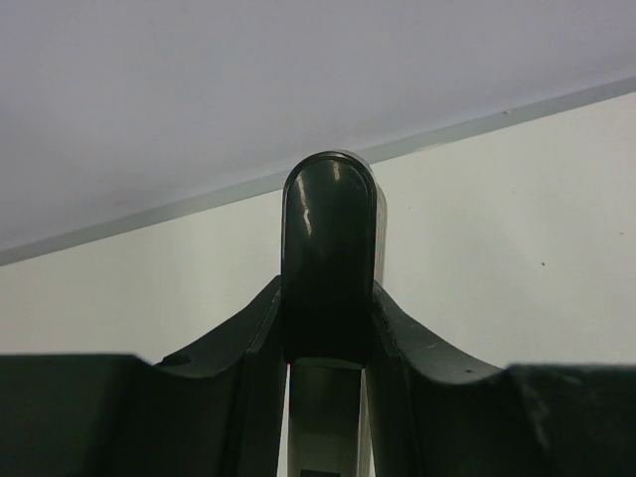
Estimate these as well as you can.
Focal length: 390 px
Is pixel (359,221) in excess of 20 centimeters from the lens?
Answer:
No
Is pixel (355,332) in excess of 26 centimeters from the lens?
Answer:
No
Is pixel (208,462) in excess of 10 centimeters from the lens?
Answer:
No
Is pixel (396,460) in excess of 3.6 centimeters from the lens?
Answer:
Yes
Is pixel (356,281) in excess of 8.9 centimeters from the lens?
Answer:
Yes
